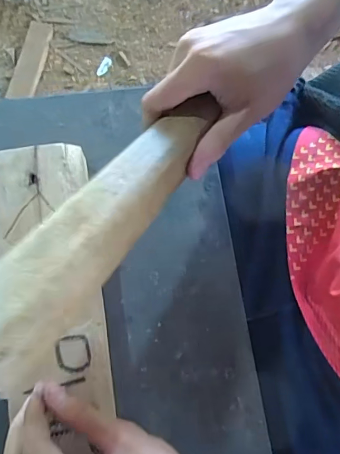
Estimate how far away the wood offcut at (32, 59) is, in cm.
129.5
